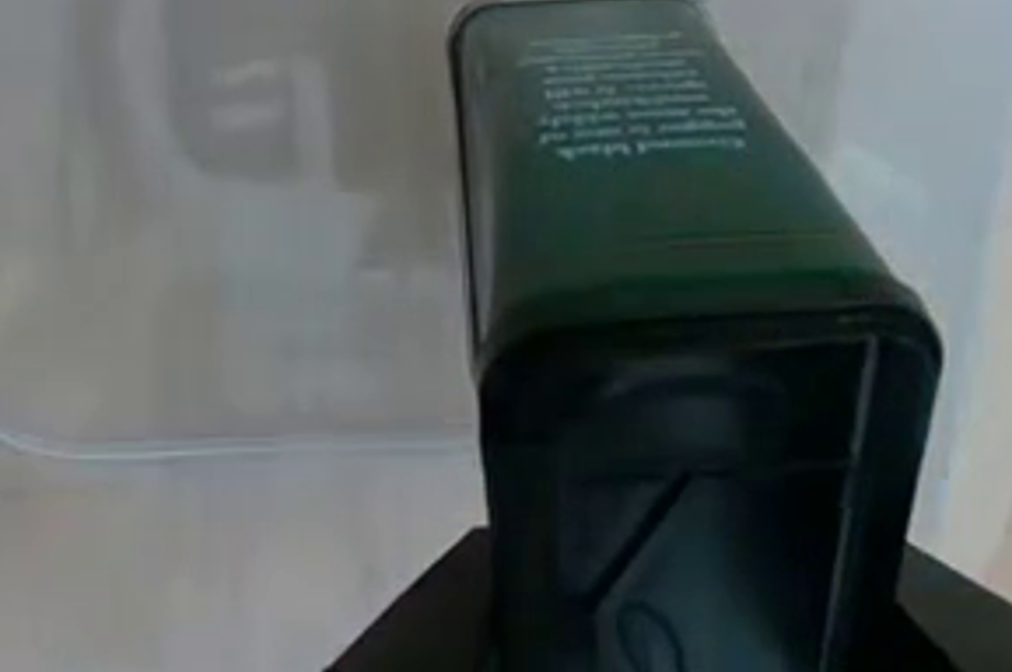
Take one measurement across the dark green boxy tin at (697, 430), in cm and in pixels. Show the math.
Physical span ≈ 3.0 cm
Edge pixels: (485, 449), (928, 410)
Apparent span = √((928 - 485)² + (449 - 410)²) = 445 px
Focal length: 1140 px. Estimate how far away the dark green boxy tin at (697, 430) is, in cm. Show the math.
Depth = focal length · physical span / apparent span = 1140 · 3.0 / 445 = 7.7 cm
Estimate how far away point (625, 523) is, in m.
0.080
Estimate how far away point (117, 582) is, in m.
0.198
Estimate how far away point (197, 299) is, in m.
0.175
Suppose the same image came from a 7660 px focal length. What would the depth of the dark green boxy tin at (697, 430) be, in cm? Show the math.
Depth = focal length · physical span / apparent span = 7660 · 3.0 / 445 = 51.6 cm
